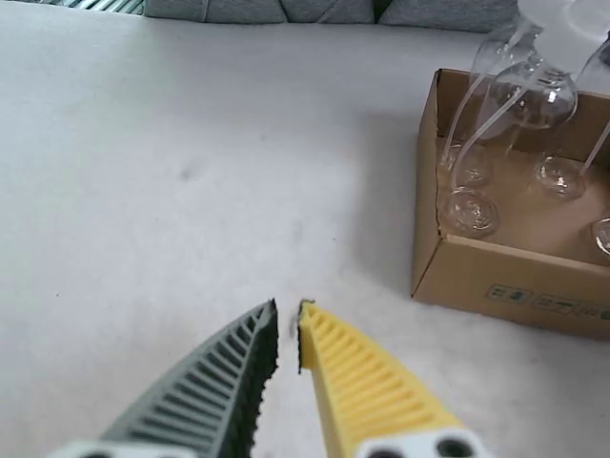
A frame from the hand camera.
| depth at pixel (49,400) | 0.231 metres. |
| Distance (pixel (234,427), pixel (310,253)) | 0.216 metres. |
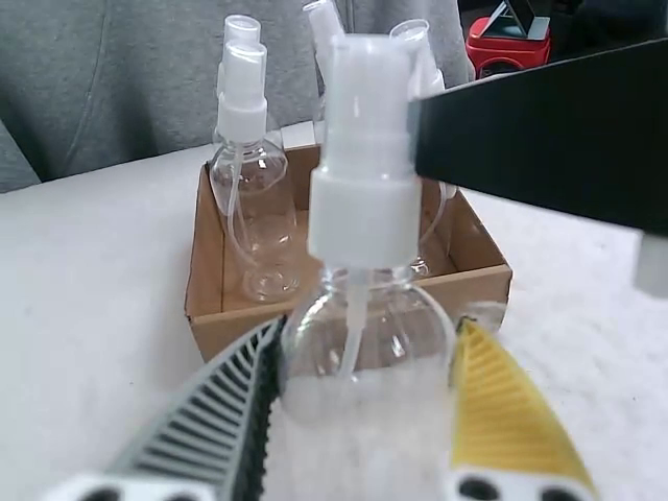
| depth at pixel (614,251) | 0.291 metres. |
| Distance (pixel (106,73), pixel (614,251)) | 0.436 metres. |
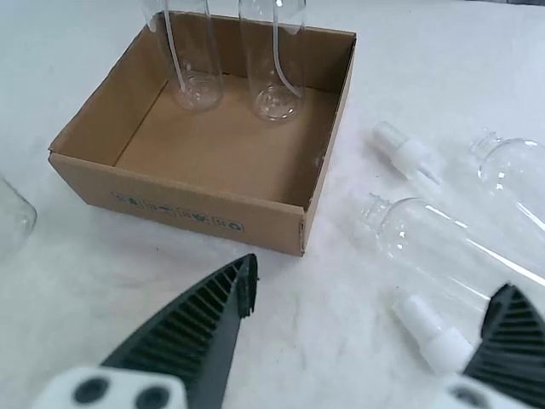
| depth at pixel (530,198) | 0.250 metres. |
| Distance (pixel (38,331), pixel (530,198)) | 0.311 metres. |
